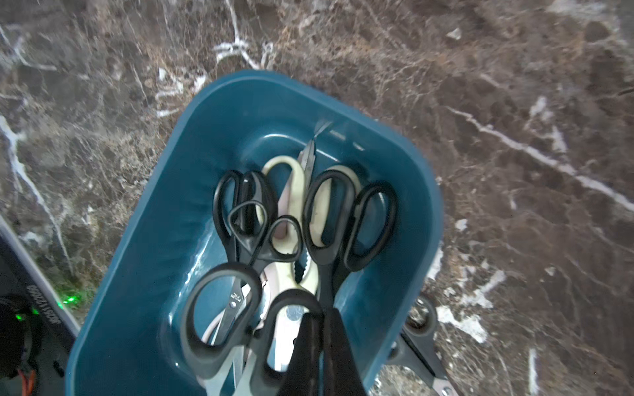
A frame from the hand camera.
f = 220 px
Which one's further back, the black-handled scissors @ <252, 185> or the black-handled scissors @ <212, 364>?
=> the black-handled scissors @ <252, 185>
